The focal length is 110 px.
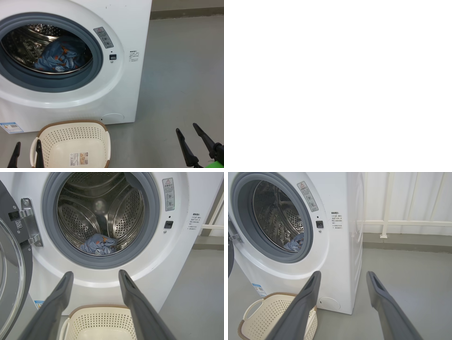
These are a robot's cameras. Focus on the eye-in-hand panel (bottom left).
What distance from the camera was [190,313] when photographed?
2.000 ft

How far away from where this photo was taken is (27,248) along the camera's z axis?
0.274 metres

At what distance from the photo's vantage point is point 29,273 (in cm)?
29.1

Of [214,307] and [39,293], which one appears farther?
[214,307]

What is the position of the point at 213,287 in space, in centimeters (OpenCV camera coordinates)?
(65.9, 20.2, 79.7)

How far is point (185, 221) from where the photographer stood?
0.330 m

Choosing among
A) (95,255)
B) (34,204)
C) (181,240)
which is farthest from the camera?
(95,255)

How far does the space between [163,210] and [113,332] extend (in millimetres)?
504

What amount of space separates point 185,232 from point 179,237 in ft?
0.064

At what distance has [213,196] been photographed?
0.300m

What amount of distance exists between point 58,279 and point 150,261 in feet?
1.071

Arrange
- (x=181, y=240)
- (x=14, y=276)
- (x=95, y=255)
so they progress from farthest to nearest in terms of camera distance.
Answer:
(x=95, y=255) → (x=181, y=240) → (x=14, y=276)

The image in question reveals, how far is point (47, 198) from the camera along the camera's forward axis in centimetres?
26.7

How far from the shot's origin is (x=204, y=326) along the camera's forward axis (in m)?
0.557

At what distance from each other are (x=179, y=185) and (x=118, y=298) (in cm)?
41.4

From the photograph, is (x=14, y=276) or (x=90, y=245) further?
(x=90, y=245)

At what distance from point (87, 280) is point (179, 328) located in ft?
1.539

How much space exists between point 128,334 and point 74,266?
370 millimetres

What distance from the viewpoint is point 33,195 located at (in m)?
0.260

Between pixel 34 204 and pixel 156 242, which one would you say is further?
pixel 156 242

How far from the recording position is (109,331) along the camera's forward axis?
0.497 m

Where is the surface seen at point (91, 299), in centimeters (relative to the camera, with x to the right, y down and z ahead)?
(-8.2, 17.5, 46.1)

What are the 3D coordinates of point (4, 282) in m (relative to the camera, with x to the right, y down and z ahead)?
(-0.232, 0.058, 0.217)
